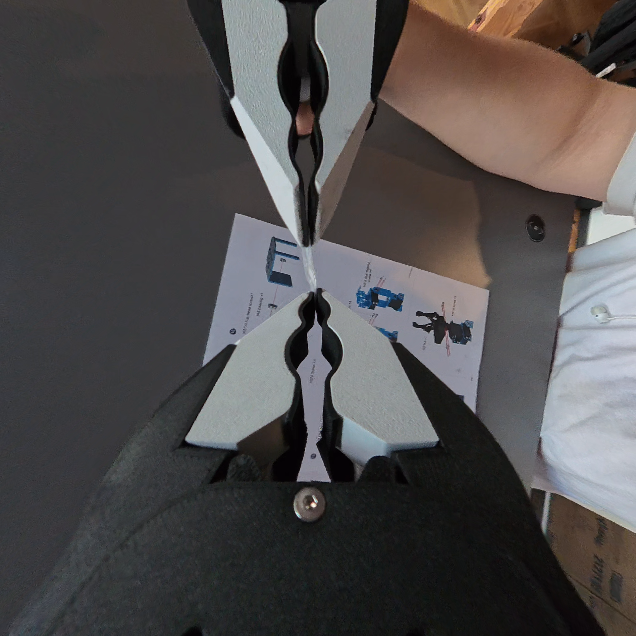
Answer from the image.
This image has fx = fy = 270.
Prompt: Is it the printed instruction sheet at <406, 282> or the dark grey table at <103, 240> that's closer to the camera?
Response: dark grey table

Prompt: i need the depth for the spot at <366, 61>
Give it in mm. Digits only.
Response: 111

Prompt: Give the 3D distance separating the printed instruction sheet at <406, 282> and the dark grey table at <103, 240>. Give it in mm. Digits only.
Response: 264

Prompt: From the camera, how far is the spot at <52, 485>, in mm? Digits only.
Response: 185

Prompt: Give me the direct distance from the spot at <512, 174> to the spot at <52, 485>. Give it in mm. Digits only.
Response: 497

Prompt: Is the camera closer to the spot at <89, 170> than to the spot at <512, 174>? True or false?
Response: True.

